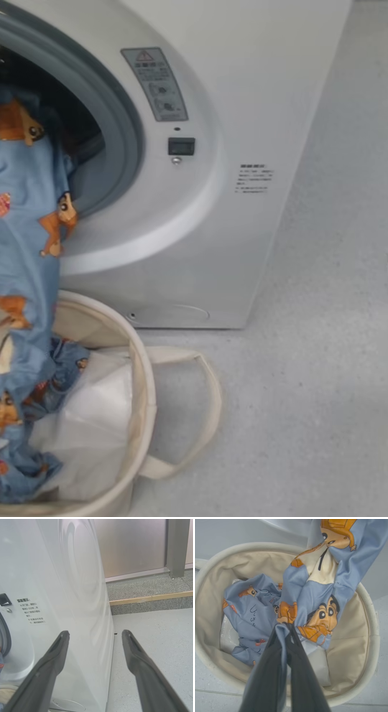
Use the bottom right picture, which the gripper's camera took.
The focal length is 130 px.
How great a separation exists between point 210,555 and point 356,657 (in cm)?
36.8

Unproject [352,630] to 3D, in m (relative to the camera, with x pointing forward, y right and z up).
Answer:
(0.254, 0.117, -0.029)

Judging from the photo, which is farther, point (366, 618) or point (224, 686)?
point (224, 686)

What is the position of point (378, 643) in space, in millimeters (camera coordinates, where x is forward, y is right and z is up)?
(212, 139, -45)

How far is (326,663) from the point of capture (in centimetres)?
28.9

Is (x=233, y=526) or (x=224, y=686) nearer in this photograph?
(x=233, y=526)

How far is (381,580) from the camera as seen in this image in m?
0.290

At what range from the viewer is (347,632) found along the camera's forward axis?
0.865 ft

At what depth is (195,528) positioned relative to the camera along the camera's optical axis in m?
0.220

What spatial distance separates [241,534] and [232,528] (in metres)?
0.017

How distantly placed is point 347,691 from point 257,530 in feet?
0.985

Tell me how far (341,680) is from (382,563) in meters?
0.227

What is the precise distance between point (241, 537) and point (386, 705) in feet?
2.148

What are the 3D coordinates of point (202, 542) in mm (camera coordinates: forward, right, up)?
(251, -179, 147)

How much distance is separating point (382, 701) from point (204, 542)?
689 mm

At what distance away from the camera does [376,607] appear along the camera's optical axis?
554 mm

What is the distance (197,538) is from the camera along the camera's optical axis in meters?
0.242

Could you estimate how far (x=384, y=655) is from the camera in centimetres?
50.3

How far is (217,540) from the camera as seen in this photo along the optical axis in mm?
243

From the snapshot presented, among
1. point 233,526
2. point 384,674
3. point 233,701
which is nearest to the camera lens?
point 233,526

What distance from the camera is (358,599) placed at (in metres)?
0.230

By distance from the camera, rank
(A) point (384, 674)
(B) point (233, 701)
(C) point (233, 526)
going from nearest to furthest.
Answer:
(C) point (233, 526)
(B) point (233, 701)
(A) point (384, 674)
